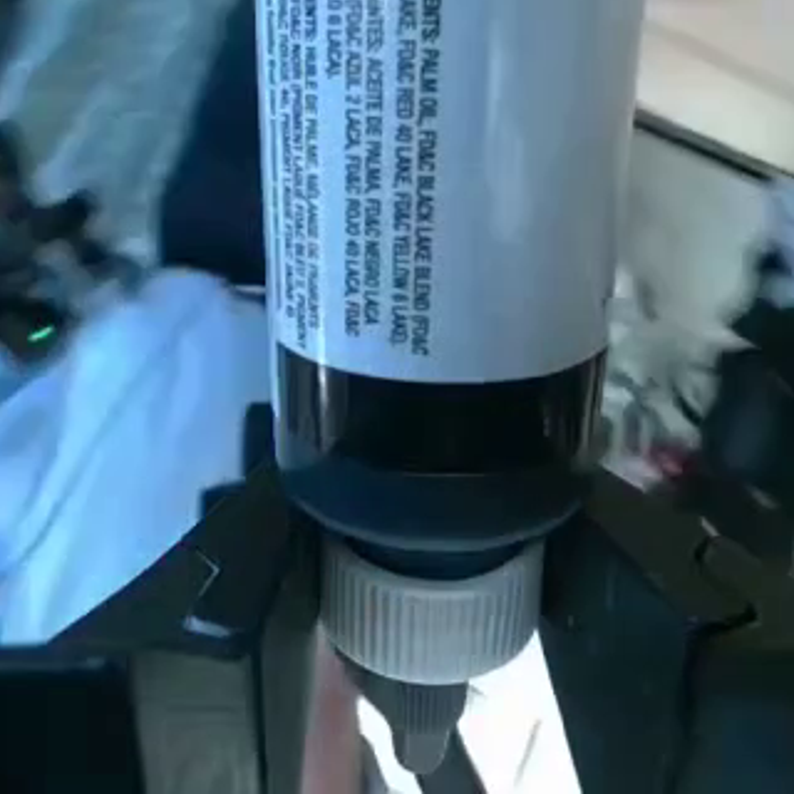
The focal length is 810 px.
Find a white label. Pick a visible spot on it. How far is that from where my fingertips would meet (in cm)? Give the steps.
Where the fingertips would meet: at (440, 486), depth ≈ 10.9 cm
White label: at (450, 16), depth ≈ 6.3 cm
Ahead = object depth − fingertip depth = 6.3 − 10.9 = -4.6 cm
Right of the fingertips ≈ -0.4 cm
Down from the fingertips ≈ -4.4 cm
Distance = √(ahead² + right² + down²) = √((-4.6)² + (-0.4)² + (-4.4)²) = 6.4 cm
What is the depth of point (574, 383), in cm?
7.6
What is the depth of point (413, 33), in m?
0.064
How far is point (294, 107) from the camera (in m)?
0.070
